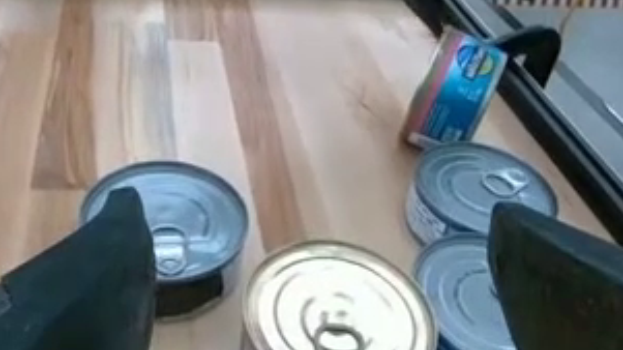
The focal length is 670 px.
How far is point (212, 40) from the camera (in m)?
0.569
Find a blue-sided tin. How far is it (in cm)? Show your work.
Location: (468, 65)
Opposite edges: (423, 81), (483, 109)
Span in the image = √((483 − 423)² + (109 − 81)²) = 66 px
Actual span ≈ 4.3 cm
Depth = focal length × actual span / span in the image = 670 × 4.3 / 66 = 43.7 cm
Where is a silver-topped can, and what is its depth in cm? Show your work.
Location: (197, 214)
Opposite edges: (126, 167), (228, 293)
Span in the image = √((228 − 126)² + (293 − 167)²) = 162 px
Actual span ≈ 8.9 cm
Depth = focal length × actual span / span in the image = 670 × 8.9 / 162 = 36.8 cm
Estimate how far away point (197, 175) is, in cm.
37.2
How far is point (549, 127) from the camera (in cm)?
50.2
